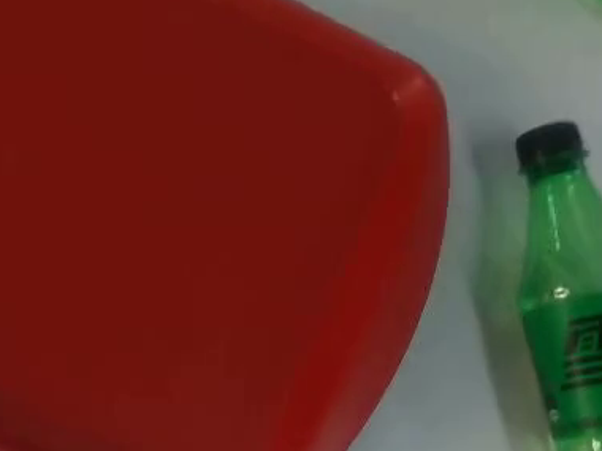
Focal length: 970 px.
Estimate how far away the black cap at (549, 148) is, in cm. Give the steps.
Physical size ~ 2.2 cm
Edge pixels: (544, 125), (555, 171)
Size in the image = sqrt((555 - 544)**2 + (171 - 125)**2) = 47 px
Distance = focal length * physical size / size in the image = 970 * 2.2 / 47 = 45.4 cm
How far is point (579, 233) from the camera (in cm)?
44.1
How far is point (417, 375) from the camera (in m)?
0.453
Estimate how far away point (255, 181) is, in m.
0.459
